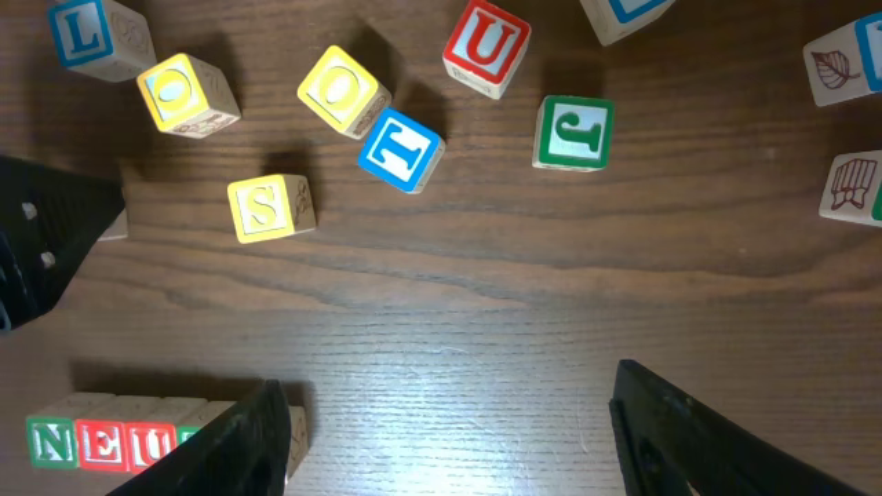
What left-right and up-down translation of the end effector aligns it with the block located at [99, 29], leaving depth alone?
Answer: The move is 6.5 inches to the left and 3.1 inches up.
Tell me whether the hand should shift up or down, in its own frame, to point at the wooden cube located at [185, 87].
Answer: In the gripper frame, the vertical direction toward the wooden cube located at [185, 87] is up.
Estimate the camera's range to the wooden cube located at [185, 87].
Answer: I'd estimate 8.4 inches.
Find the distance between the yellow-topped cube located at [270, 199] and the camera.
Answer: Around 8.5 inches.
